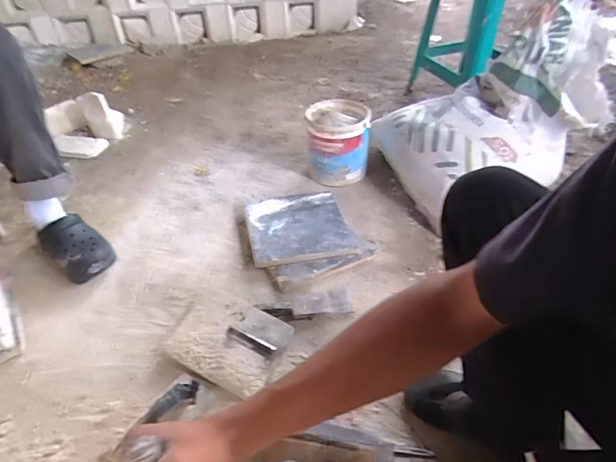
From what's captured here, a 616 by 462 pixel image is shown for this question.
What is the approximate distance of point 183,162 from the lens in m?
1.313

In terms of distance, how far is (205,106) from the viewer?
1.587 meters

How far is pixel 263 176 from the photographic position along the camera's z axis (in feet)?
4.138

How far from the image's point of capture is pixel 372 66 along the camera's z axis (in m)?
1.996

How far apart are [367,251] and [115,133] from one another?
94.3 cm

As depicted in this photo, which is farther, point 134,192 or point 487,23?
point 487,23

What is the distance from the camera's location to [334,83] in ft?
5.780

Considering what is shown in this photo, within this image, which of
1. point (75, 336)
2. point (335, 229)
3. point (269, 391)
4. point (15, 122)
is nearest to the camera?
point (269, 391)

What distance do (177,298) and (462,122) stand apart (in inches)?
32.29

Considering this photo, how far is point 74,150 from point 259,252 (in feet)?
2.467

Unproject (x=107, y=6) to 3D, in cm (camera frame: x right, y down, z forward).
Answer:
(-88.9, -99.5, 187.7)

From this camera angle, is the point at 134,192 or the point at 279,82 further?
the point at 279,82

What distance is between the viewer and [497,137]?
1063 millimetres

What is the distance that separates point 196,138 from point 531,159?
1020 mm

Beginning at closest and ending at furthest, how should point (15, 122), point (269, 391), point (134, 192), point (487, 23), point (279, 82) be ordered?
point (269, 391) < point (15, 122) < point (134, 192) < point (487, 23) < point (279, 82)

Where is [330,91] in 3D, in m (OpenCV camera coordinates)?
(0.091, -0.562, 1.713)

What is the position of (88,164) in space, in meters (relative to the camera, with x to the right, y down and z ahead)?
(-0.665, -0.202, 1.285)

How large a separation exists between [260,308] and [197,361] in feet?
0.527

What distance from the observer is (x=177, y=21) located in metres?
1.874

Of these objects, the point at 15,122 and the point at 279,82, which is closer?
the point at 15,122

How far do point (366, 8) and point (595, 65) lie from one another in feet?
5.682

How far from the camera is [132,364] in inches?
31.98

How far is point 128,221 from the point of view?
3.546ft
